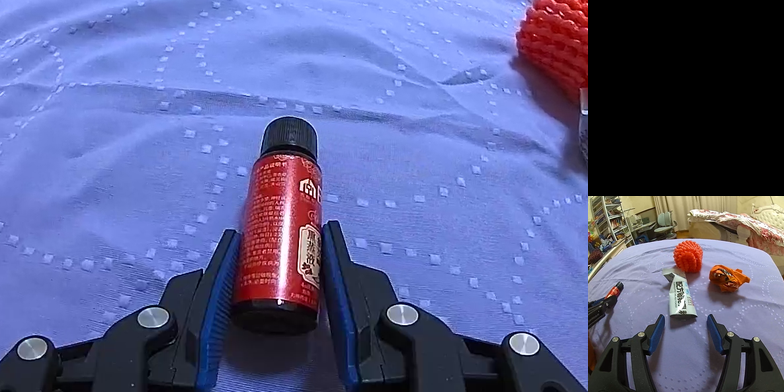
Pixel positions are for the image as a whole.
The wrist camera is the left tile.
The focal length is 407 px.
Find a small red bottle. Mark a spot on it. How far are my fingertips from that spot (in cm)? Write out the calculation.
Where the fingertips would meet: pixel (277, 245), depth ≈ 13.1 cm
Small red bottle: pixel (283, 235), depth ≈ 10.6 cm
Forward = object depth - fingertip depth = 10.6 - 13.1 = -2.5 cm
Right of the fingertips ≈ 0.2 cm
Down from the fingertips ≈ -0.9 cm
Distance = √(forward² + right² + down²) = √((-2.5)² + 0.2² + (-0.9)²) = 2.7 cm
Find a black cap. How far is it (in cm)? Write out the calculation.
Pixel: (290, 137)
Edge pixels: (264, 136), (317, 139)
Apparent size = √((317 - 264)² + (139 - 136)²) = 53 px
Physical size ≈ 1.8 cm
Depth = focal length × physical size / apparent size = 407 × 1.8 / 53 = 13.8 cm
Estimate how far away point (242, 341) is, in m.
0.107
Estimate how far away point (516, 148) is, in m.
0.161
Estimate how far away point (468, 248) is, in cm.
13.0
